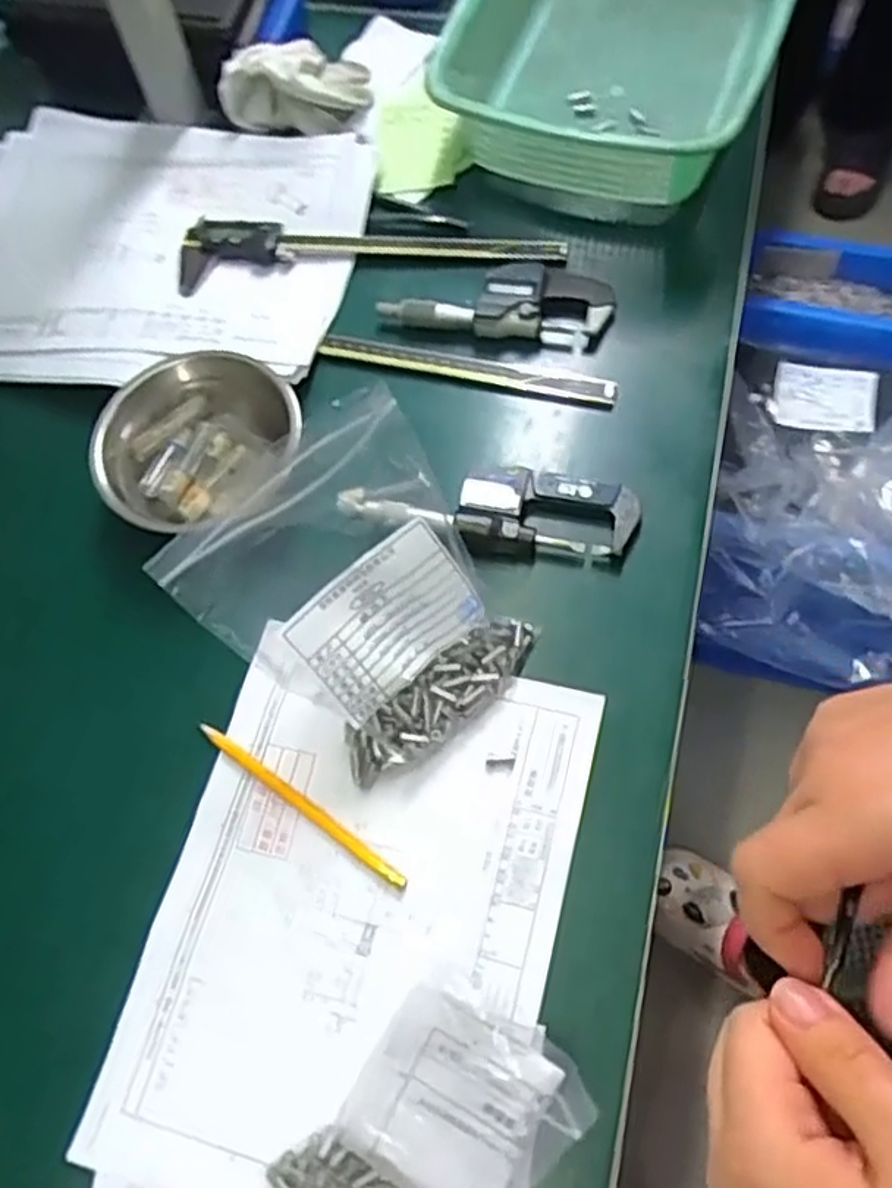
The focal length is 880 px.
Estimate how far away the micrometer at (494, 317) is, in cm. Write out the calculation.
Opposite edges: (375, 304), (606, 332)
Actual size across the view ≈ 16.2 cm
Apparent size = √((606 − 375)² + (332 − 304)²) = 233 px
Distance = focal length × actual size ÷ apparent size = 880 × 16.2 ÷ 233 = 61.2 cm
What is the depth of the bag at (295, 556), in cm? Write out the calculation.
Opposite edges: (272, 479), (476, 718)
Actual size across the view ≈ 17.0 cm
Apparent size = √((476 − 272)² + (718 − 479)²) = 314 px
Distance = focal length × actual size ÷ apparent size = 880 × 17.0 ÷ 314 = 47.6 cm
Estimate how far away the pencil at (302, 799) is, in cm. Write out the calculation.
Opposite edges: (200, 724), (405, 887)
Actual size across the view ≈ 14.9 cm
Apparent size = √((405 − 200)² + (887 − 724)²) = 262 px
Distance = focal length × actual size ÷ apparent size = 880 × 14.9 ÷ 262 = 50.0 cm
